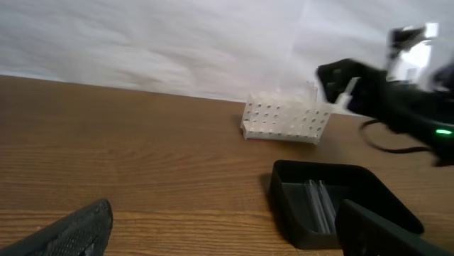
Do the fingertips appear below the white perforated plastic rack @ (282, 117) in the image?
yes
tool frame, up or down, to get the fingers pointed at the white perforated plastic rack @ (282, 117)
down
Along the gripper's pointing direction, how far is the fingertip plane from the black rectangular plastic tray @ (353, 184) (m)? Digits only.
0.26
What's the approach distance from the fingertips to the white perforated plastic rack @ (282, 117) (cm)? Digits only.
39
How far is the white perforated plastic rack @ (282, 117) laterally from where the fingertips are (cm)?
right by 11
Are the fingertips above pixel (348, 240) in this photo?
yes
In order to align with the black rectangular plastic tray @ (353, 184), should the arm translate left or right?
right
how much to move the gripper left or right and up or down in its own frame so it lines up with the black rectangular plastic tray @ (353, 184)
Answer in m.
right by 0.22, then down by 0.20
